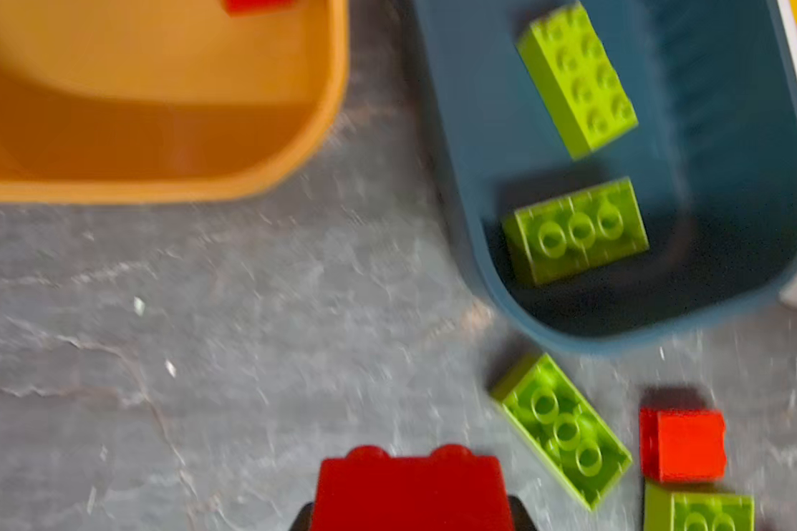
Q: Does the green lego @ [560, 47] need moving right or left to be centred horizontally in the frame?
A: Left.
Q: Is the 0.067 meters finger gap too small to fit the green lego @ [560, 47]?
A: Nope.
